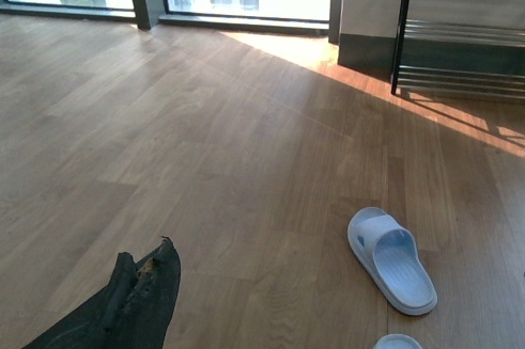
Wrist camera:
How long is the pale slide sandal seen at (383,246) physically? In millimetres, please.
223
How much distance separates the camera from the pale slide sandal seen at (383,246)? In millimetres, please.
769
